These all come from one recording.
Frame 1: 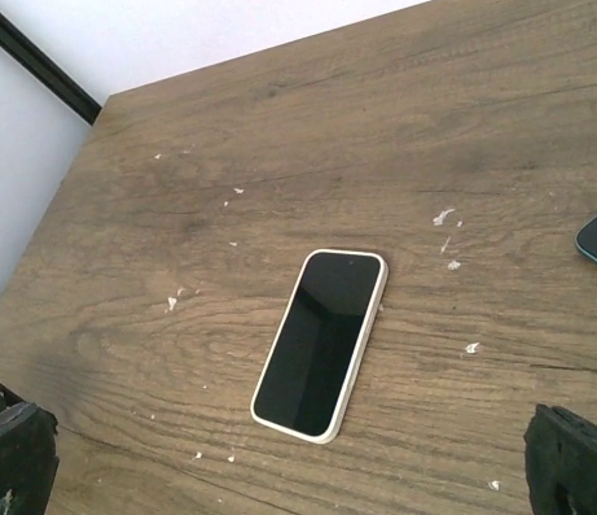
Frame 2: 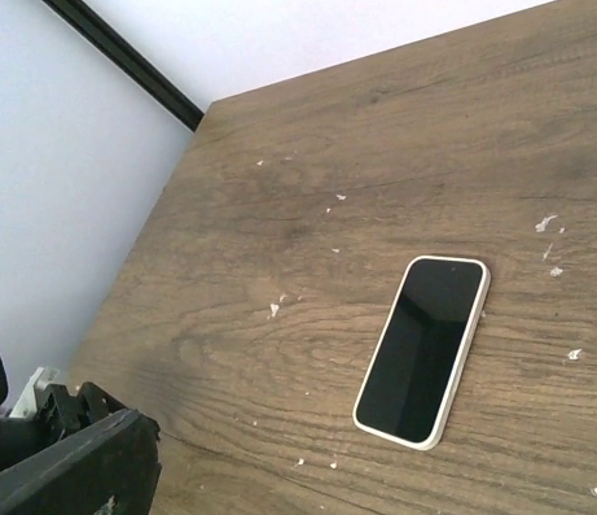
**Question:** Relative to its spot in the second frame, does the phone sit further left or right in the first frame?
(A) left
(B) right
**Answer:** A

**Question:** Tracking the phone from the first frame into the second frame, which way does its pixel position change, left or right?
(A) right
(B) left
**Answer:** A

